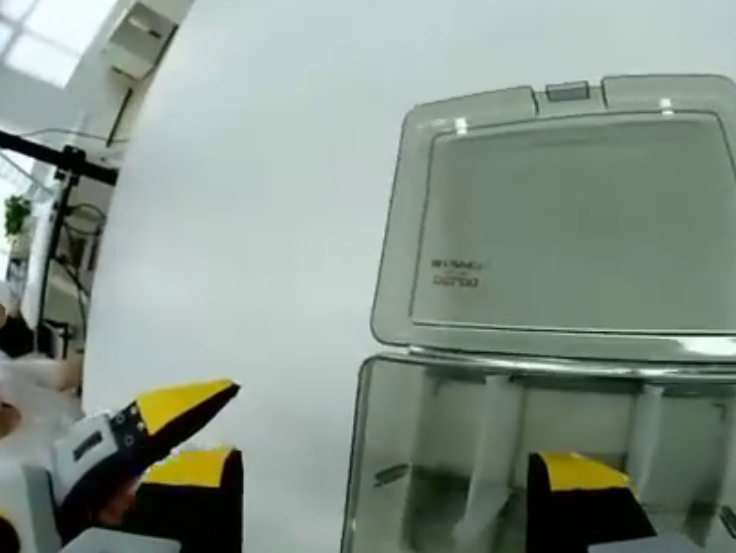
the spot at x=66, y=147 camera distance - 63.3 cm
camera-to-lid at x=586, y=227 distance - 12.8 cm
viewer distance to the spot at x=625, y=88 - 12.1 cm
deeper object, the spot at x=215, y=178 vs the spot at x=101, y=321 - the spot at x=101, y=321
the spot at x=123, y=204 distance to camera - 52.5 cm
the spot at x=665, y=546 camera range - 6.4 cm
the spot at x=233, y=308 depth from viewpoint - 28.1 cm
